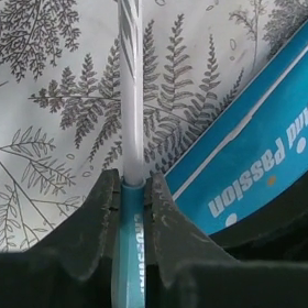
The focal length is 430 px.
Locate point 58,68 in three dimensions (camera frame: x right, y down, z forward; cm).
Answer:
(-4.2, -3.8, 18.5)

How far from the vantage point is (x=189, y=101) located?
254 mm

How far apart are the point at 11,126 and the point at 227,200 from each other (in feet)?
0.485

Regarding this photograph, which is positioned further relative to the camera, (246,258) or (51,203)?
(51,203)

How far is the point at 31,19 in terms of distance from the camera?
6.56 inches

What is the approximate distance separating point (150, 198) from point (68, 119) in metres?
0.101

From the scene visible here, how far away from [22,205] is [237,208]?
0.468ft

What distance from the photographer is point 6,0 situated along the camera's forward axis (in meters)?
0.157

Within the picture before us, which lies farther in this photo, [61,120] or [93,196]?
[61,120]

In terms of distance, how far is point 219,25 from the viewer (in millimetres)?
240

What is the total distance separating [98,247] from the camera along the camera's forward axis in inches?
3.17

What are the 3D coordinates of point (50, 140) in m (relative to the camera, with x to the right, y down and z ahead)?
(-0.049, -0.007, 0.200)

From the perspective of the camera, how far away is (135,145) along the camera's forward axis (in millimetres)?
142

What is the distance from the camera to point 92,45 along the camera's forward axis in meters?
0.191

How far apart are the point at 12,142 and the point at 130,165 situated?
73 millimetres

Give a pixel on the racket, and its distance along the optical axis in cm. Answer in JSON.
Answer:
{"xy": [132, 53], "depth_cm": 13.2}

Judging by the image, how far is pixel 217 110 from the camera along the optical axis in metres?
0.275

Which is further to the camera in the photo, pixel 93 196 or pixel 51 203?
pixel 51 203
